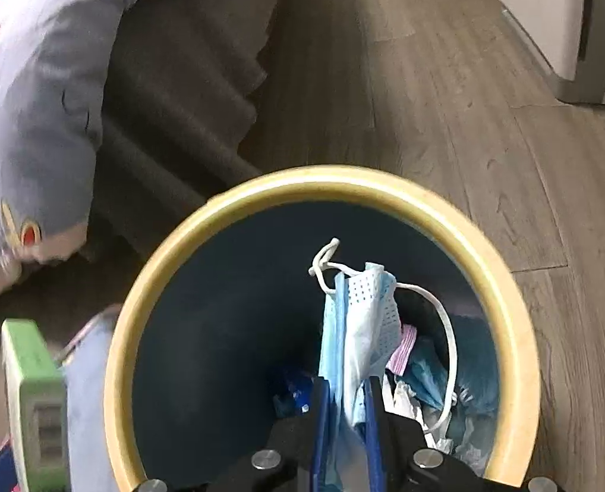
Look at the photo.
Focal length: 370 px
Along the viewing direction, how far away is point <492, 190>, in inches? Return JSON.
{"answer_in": 18}
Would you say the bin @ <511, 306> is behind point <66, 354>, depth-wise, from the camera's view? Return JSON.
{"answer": false}
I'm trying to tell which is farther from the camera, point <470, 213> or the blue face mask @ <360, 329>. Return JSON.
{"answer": "point <470, 213>"}
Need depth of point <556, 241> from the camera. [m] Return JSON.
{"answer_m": 0.39}
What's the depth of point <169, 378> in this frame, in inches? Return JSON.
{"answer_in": 10}
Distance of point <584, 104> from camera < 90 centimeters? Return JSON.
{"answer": true}
